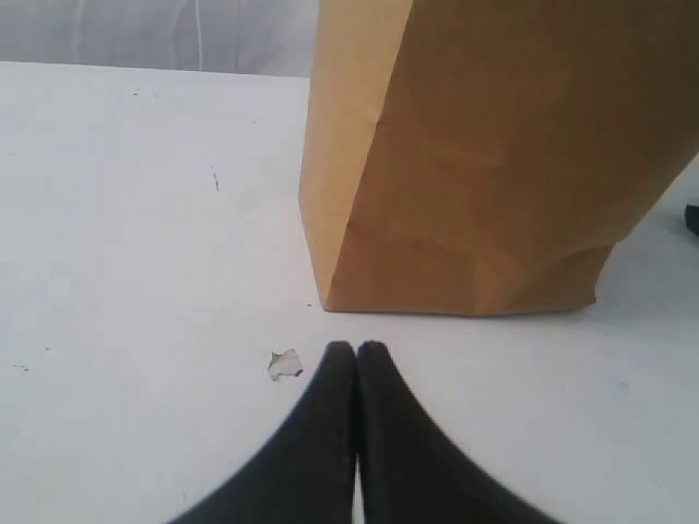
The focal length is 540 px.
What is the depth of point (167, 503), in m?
0.23
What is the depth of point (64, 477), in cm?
23.6
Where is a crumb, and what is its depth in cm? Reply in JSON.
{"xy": [285, 364], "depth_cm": 31.2}
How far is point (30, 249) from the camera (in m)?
0.35
